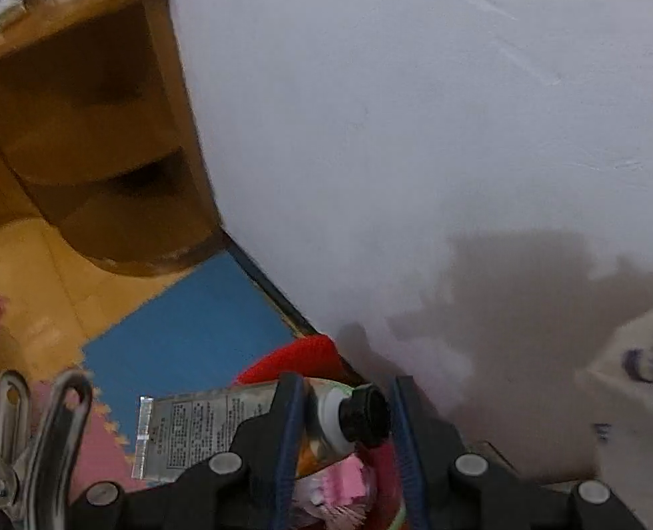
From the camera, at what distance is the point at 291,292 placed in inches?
34.86

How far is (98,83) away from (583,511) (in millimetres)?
1105

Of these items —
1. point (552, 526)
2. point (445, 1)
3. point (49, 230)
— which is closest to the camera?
point (552, 526)

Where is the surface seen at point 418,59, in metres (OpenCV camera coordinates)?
(0.066, -0.153, 0.270)

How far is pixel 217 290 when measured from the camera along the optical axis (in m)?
1.057

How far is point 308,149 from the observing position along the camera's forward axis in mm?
477

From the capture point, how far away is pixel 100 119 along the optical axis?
804 mm

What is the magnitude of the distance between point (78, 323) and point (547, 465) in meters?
1.154

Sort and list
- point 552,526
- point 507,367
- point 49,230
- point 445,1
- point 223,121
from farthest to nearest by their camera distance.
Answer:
1. point 49,230
2. point 223,121
3. point 507,367
4. point 445,1
5. point 552,526

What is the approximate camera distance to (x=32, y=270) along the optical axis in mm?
1092

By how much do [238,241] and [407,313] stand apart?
57.7 centimetres

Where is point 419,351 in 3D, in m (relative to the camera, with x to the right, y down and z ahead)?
(0.131, 0.121, 0.558)

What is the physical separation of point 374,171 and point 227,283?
2.464 feet

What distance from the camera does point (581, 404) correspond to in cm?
33.4

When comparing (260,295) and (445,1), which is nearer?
(445,1)

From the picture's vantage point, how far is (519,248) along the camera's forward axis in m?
0.302

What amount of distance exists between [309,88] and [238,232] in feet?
1.926

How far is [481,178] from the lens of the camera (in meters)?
0.295

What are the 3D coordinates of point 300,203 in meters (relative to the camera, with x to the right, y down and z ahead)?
(-0.038, -0.089, 0.584)

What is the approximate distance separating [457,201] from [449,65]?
0.388 ft

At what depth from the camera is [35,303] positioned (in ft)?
3.392

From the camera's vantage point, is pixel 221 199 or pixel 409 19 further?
pixel 221 199

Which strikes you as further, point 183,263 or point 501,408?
point 183,263
